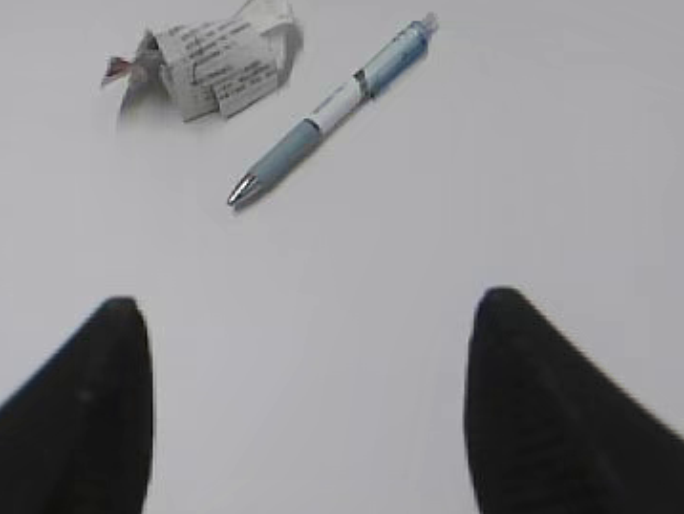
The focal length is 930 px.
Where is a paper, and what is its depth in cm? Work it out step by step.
Position in the image: (218, 65)
Endpoints: (190, 26), (223, 115)
Size in pixels = sqrt((223 - 190)**2 + (115 - 26)**2) = 95 px
Actual size ~ 4.4 cm
Distance = focal length * actual size / size in pixels = 930 * 4.4 / 95 = 43.1 cm
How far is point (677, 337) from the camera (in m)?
0.367
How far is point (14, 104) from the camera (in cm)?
44.0
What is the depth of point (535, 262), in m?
0.386
